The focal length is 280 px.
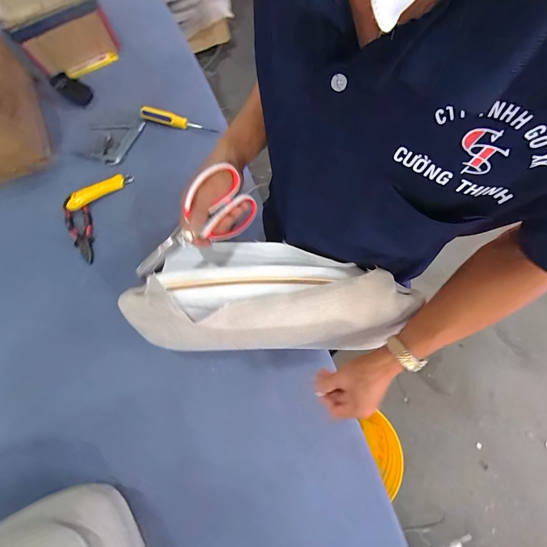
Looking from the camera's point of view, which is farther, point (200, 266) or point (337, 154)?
point (200, 266)

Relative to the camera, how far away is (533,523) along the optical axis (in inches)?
43.55

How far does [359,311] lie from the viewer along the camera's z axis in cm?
39.2

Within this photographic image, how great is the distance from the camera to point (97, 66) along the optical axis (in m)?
0.730

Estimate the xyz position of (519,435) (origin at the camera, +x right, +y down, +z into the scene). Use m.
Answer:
(1.045, 0.688, 1.200)

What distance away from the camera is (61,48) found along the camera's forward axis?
0.670m

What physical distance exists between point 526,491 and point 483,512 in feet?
0.646

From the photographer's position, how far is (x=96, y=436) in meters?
0.553

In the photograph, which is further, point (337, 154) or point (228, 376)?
point (228, 376)

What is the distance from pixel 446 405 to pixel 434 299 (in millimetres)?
1170

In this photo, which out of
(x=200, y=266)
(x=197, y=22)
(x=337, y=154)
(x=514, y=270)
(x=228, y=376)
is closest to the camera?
(x=337, y=154)

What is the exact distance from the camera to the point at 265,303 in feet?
1.242

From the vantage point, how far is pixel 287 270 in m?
0.409

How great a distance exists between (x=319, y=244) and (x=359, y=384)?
0.201 metres

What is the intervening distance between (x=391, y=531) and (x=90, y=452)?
57.8 centimetres

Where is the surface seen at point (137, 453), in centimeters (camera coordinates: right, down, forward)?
(-25.0, 33.2, 52.1)

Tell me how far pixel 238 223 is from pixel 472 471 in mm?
1434

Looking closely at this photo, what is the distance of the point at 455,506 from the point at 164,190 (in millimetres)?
1560

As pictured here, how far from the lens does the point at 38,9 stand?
0.637 m

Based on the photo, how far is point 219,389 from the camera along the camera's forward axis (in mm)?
566

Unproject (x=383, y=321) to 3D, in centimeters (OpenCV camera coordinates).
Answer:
(16.1, 7.1, 41.2)

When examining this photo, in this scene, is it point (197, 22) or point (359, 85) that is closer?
point (359, 85)

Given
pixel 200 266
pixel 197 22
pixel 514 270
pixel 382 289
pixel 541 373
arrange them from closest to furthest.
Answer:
1. pixel 514 270
2. pixel 382 289
3. pixel 200 266
4. pixel 541 373
5. pixel 197 22
